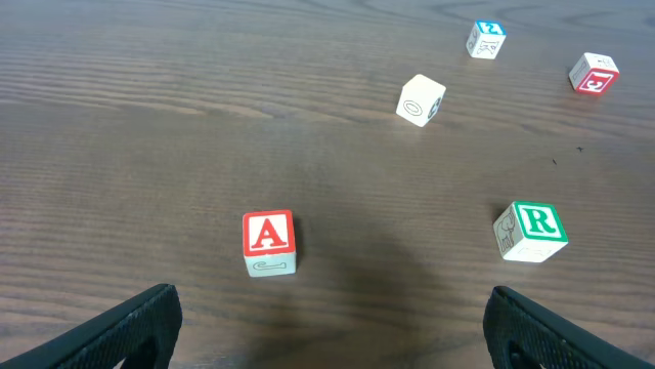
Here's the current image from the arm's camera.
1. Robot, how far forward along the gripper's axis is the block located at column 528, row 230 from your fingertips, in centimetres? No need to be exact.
about 11 cm
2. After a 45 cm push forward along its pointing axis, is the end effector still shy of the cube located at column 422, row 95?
nope
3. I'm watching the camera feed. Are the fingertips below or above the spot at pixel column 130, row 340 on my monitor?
above
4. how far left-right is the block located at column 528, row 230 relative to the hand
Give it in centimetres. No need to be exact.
right by 13 cm
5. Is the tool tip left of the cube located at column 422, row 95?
yep
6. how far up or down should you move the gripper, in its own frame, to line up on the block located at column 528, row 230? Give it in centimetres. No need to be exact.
down by 5 cm
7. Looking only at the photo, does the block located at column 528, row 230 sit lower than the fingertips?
nope
